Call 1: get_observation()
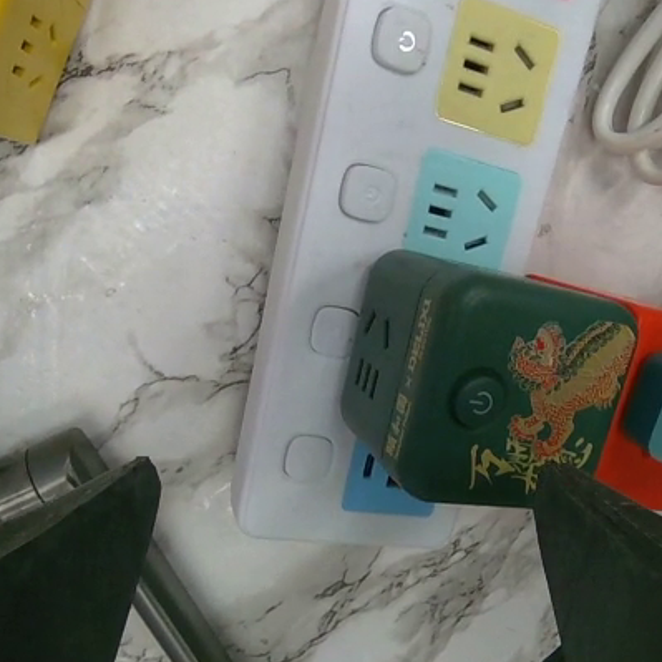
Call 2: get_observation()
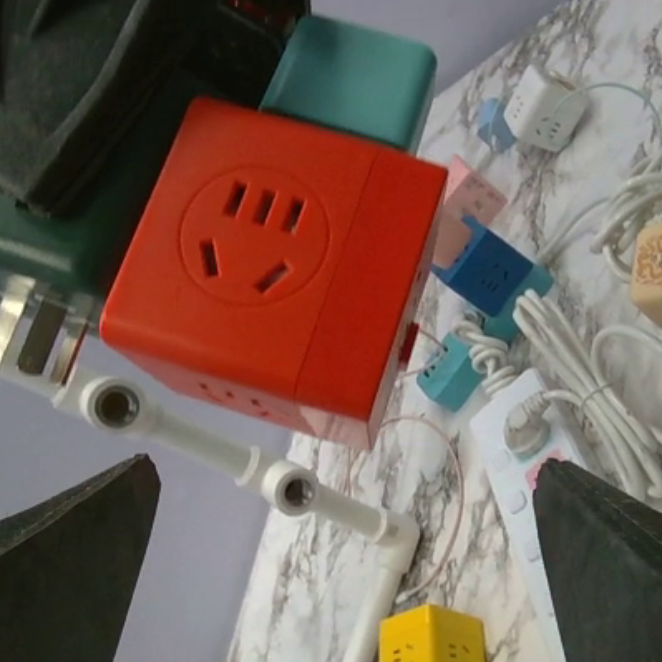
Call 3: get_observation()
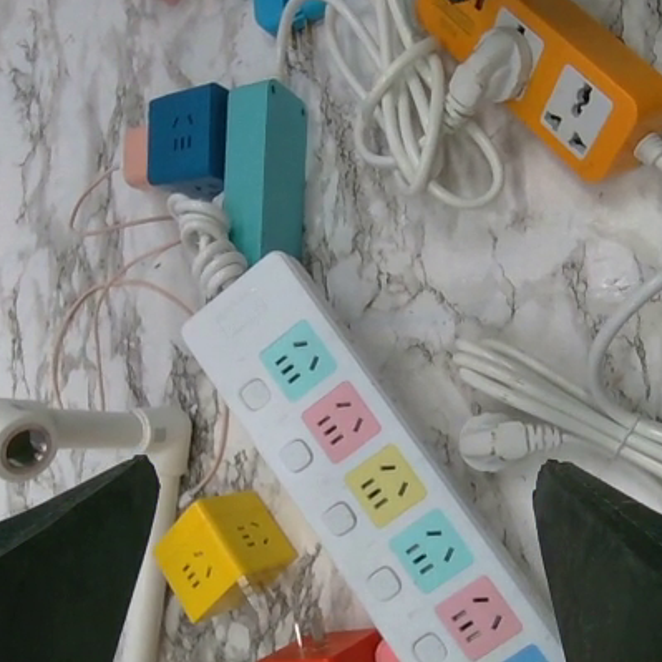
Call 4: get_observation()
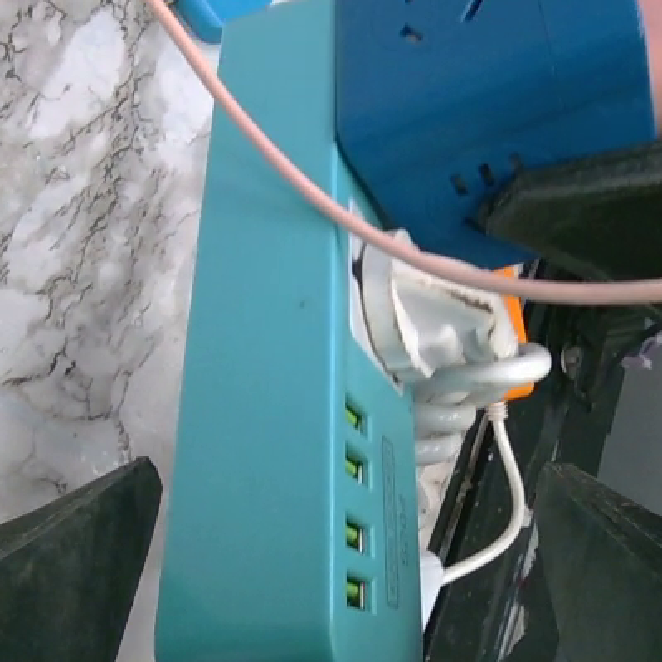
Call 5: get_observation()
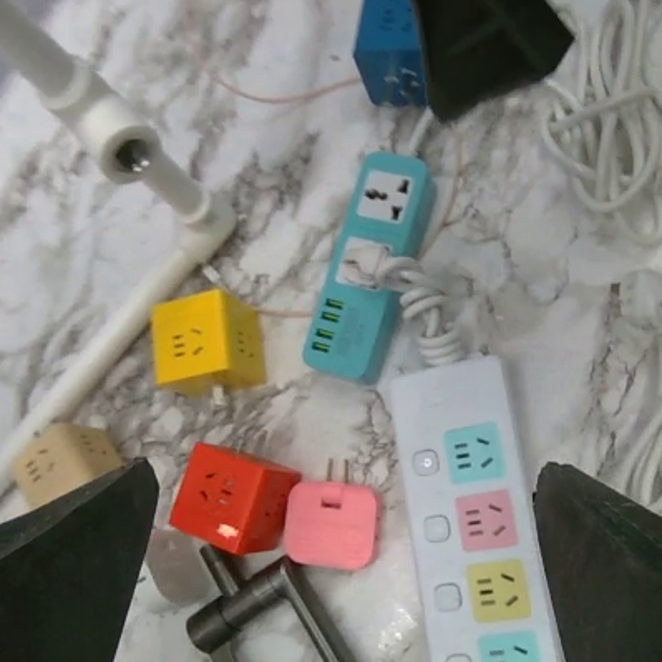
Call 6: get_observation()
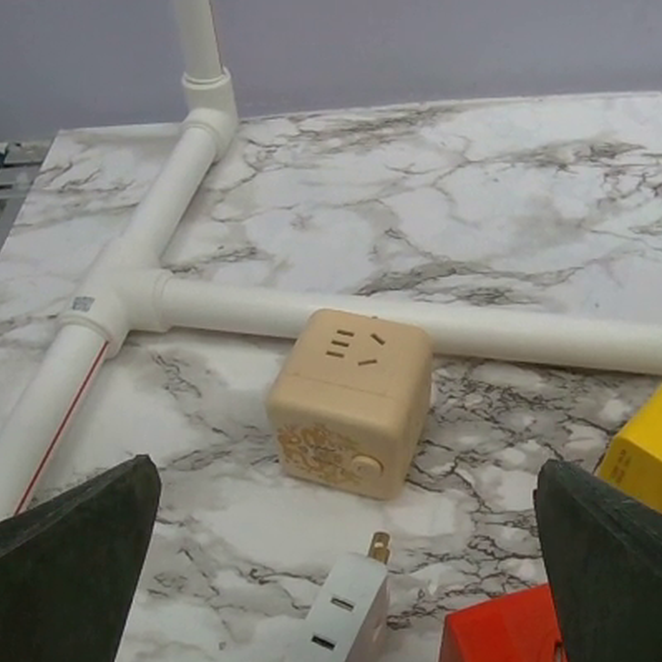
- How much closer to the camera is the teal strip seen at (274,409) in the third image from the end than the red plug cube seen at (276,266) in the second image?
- 26 mm.
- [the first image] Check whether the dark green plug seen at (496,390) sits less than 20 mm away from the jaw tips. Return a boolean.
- False
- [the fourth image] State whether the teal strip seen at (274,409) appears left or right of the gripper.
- Left.
